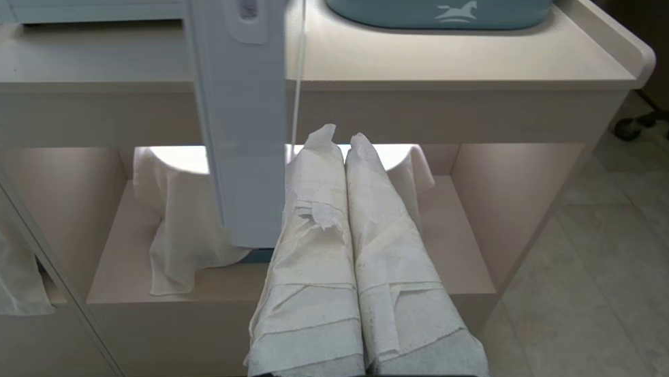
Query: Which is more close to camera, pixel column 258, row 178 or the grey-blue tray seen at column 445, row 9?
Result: Pixel column 258, row 178.
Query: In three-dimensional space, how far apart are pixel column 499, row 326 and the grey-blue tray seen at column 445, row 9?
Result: 100.8 centimetres.
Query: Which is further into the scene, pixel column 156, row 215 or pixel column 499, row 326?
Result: Pixel column 499, row 326.
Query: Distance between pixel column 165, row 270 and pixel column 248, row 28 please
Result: 75.2 centimetres.
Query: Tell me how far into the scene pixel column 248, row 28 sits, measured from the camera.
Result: 20.4 centimetres.
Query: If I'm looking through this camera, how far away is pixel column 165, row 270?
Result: 85.4 centimetres.
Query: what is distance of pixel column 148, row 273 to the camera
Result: 88.8 centimetres.
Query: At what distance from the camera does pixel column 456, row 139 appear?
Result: 60.9 centimetres.
